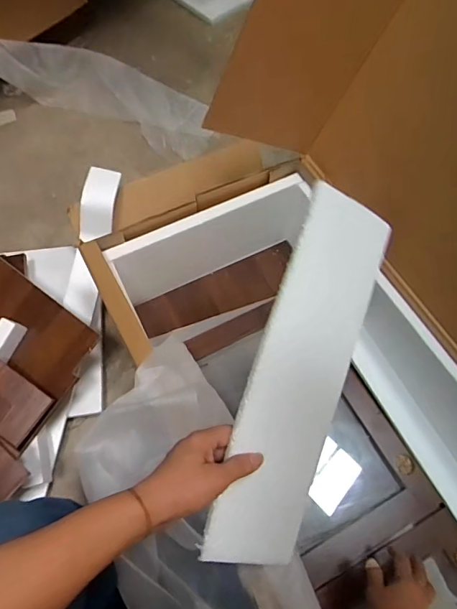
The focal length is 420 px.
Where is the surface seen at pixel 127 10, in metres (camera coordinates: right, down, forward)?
(-0.366, -1.068, 1.531)

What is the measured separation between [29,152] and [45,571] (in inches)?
45.44

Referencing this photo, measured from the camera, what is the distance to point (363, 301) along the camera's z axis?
475mm

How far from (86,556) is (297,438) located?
223 mm

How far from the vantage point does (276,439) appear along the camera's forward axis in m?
0.432

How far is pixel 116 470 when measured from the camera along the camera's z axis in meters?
0.575

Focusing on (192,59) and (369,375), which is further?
(192,59)

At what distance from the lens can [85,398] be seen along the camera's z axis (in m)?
0.847

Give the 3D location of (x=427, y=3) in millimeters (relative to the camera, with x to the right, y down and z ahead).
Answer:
(279, -421, 590)

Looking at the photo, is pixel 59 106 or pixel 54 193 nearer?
pixel 54 193

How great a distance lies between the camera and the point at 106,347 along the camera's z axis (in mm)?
900

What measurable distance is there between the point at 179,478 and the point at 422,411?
0.600m

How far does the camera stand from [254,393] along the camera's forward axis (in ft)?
1.378

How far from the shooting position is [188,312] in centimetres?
90.7

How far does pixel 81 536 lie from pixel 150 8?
1.740 m

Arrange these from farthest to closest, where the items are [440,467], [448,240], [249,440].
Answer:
[440,467], [448,240], [249,440]

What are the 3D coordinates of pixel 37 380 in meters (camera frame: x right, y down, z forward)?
(-0.340, 0.136, 0.752)

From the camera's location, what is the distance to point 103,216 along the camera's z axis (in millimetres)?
887

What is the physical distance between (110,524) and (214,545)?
0.410 feet

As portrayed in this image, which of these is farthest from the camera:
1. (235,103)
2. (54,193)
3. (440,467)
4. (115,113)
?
(115,113)

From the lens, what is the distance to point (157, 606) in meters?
0.454

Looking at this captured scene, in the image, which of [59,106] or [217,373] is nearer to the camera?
[217,373]

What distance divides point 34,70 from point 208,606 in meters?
1.374
